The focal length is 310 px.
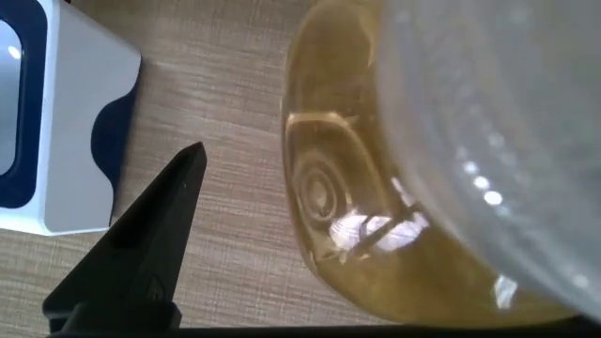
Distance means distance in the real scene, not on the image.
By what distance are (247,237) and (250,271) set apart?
0.021m

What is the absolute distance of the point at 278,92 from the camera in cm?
19.1

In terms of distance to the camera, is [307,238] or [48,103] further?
[307,238]

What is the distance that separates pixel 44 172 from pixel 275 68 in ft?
0.429

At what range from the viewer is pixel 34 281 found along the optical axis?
184 mm

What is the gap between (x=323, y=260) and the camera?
18.2 cm

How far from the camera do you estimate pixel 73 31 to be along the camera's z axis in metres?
0.136

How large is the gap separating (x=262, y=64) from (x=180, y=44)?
0.177 feet

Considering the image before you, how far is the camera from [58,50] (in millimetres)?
132

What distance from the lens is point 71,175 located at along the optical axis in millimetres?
147

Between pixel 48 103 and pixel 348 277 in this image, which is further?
pixel 348 277

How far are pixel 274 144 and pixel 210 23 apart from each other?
8.9 cm

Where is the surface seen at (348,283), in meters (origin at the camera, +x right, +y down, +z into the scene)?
(0.028, 0.068, 0.180)

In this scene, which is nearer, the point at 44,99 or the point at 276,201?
the point at 44,99

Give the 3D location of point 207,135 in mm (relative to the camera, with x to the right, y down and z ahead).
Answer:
(-58, -19, 190)

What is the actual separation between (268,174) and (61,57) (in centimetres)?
11.4

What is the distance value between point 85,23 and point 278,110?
0.104 meters

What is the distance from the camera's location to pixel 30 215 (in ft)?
0.436

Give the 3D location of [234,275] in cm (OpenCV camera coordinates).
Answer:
(-4.0, 6.5, 18.4)

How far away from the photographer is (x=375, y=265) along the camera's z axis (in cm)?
18.0

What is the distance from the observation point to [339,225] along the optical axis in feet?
0.601
